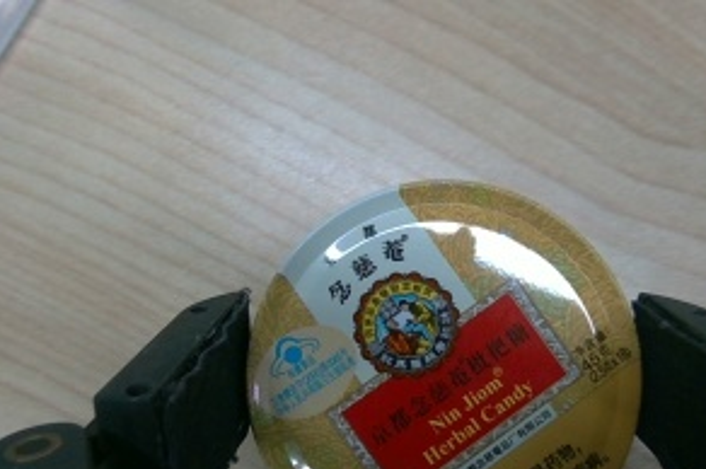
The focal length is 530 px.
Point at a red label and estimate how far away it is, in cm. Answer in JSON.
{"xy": [424, 417], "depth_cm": 8.0}
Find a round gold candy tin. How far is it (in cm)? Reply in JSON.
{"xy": [446, 356], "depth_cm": 8.0}
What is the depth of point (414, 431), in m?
0.080
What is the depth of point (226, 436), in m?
0.082
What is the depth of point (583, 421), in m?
0.080
